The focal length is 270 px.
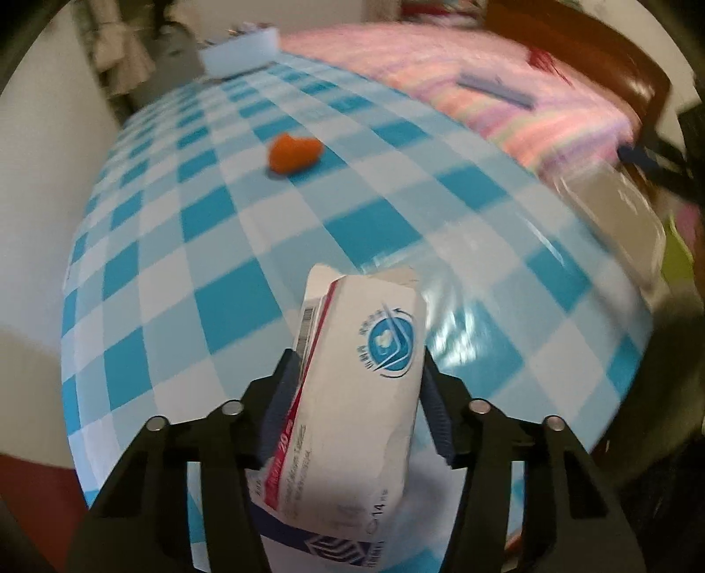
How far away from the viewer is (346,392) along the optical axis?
0.296 ft

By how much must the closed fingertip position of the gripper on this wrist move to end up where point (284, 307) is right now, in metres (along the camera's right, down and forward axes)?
(-0.045, -0.023, 0.046)

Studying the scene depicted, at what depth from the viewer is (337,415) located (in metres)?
0.086

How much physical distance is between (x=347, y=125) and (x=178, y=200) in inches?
8.47

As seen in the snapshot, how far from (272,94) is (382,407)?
50.1 centimetres

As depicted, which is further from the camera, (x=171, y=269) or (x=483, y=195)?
(x=483, y=195)

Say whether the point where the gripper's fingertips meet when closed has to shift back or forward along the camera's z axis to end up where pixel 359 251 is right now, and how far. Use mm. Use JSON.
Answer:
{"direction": "forward", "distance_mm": 64}

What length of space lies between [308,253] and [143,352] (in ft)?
0.512

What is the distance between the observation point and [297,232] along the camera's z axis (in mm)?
206

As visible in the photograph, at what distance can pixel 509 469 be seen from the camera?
48 millimetres

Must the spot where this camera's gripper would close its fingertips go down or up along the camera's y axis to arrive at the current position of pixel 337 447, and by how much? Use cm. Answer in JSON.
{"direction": "down", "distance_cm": 1.8}

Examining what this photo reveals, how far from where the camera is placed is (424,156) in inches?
9.78

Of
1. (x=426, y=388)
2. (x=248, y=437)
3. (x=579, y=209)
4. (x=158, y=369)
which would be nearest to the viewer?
(x=248, y=437)

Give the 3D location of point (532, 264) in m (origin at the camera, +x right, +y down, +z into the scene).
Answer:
(0.142, -0.020, 0.182)

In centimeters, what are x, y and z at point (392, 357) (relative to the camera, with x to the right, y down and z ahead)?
(1.4, 2.5, 9.7)

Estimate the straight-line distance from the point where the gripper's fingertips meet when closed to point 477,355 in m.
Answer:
0.081

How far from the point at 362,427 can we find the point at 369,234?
0.483 feet

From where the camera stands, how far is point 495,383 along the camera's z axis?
0.144 m

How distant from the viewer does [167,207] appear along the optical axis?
24.0 cm

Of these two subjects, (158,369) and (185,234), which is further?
(185,234)

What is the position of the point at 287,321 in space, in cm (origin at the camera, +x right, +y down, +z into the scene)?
(-4.3, 2.0, 17.1)

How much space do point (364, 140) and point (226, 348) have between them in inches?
9.73

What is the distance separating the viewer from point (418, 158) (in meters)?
0.247

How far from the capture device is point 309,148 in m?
0.218

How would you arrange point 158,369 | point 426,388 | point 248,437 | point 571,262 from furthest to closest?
1. point 571,262
2. point 158,369
3. point 426,388
4. point 248,437

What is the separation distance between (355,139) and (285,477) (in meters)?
0.302
